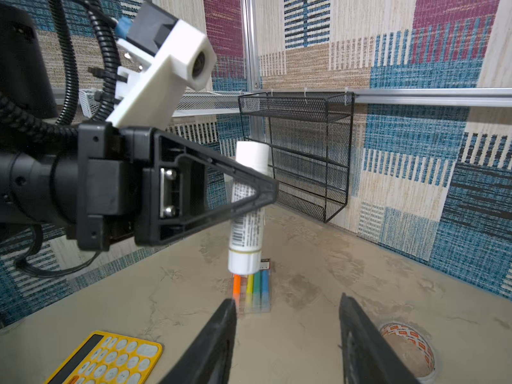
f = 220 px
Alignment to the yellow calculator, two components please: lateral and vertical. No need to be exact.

Left: 11in; down: 12in.

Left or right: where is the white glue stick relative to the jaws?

Left.

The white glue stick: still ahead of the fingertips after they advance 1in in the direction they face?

Yes.

